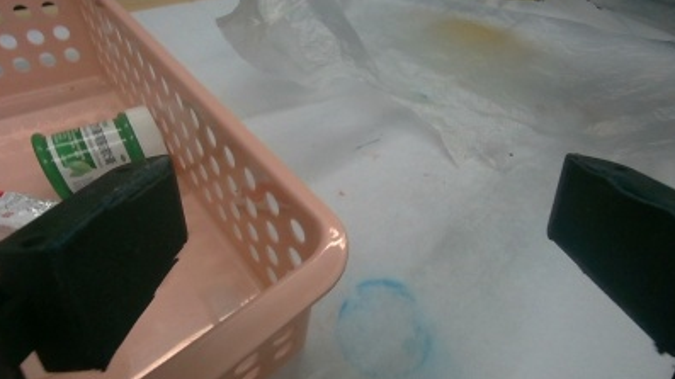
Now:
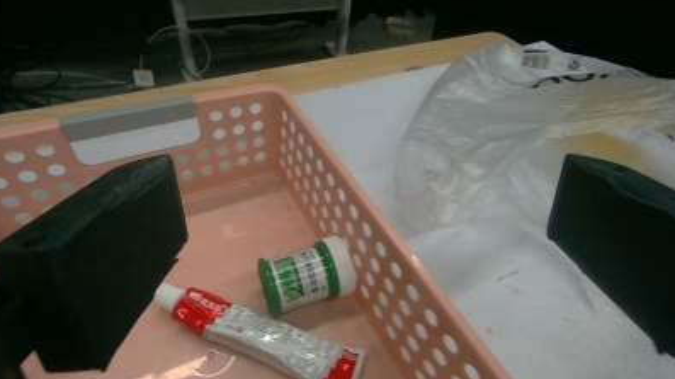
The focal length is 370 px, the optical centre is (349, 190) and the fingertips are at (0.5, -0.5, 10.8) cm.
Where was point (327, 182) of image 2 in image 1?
[129, 53]
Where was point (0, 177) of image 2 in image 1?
out of view
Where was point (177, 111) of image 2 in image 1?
out of view
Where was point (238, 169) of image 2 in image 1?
[45, 70]
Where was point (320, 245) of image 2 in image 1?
[120, 116]
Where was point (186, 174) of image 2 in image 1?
out of view
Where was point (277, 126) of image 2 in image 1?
[78, 9]
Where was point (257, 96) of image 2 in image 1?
out of view
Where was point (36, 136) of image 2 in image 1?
out of view
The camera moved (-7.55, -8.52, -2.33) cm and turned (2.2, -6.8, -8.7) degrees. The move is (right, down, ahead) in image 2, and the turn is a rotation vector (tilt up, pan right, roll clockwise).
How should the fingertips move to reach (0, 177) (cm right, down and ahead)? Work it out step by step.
In image 1: out of view, so can't triangulate
Estimated depth: about 22.4 cm
Right of the camera: about -21.3 cm
Down from the camera: about -0.8 cm
From the fingertips = (right, down, depth) - fingertips = (-21.3, -0.8, 22.4) - (0.5, -0.5, 10.8) = (-21.8, -0.3, 11.6) cm
Between the fingers? no
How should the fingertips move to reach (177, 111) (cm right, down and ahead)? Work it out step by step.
In image 1: out of view, so can't triangulate
Estimated depth: about 25.4 cm
Right of the camera = (x - centre x) * depth / focal length = (177 - 349) * 25.4 / 370 = -11.8 cm
Down from the camera = (y - centre y) * depth / focal length = (111 - 190) * 25.4 / 370 = -5.4 cm
From the fingertips = (right, down, depth) - fingertips = (-11.8, -5.4, 25.4) - (0.5, -0.5, 10.8) = (-12.3, -4.9, 14.6) cm
Between the fingers? no
